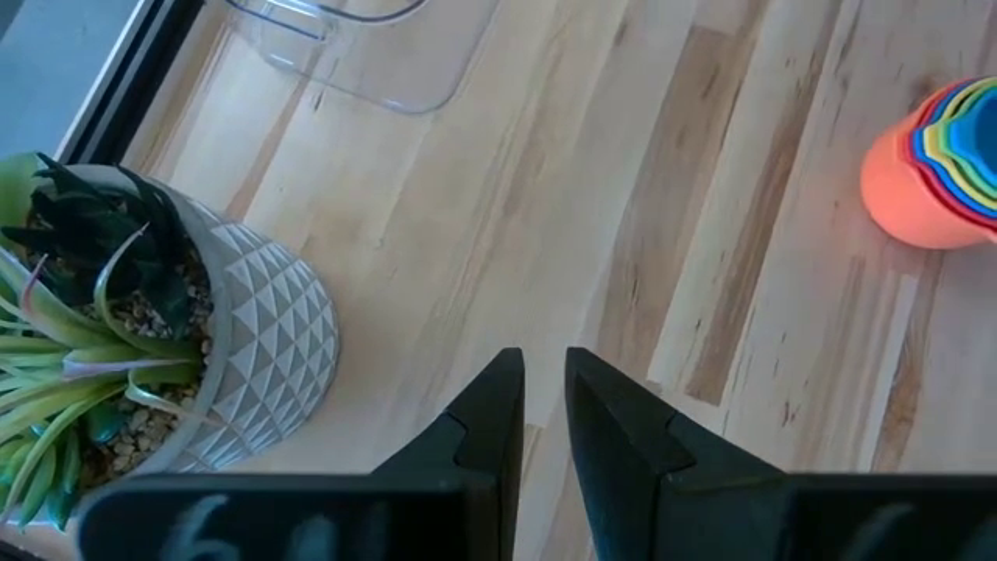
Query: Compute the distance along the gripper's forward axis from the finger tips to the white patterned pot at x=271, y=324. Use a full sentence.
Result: Moving straight along its axis, the tool tip reaches the level of the white patterned pot after 0.096 m.
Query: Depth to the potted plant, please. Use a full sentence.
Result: The potted plant lies at roughly 0.175 m from the camera.
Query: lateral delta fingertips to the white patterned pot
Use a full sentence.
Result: The left-right offset of the white patterned pot with respect to the end effector is 0.107 m left.
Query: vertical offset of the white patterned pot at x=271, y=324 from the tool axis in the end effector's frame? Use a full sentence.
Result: The up/down move of the end effector in its own frame that lines it up with the white patterned pot at x=271, y=324 is 0.033 m down.
